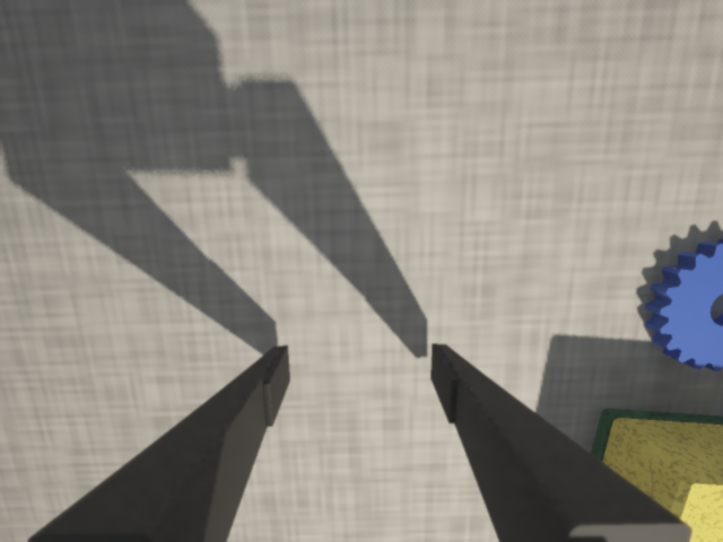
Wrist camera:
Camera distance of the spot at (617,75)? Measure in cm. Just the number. 12
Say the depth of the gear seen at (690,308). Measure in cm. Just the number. 13
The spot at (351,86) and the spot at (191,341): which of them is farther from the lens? spot at (191,341)
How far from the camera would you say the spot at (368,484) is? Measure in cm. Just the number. 16
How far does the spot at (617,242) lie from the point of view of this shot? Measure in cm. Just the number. 13
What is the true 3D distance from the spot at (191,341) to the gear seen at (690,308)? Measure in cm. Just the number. 22
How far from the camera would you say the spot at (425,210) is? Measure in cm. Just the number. 13
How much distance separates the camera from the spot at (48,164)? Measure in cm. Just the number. 13
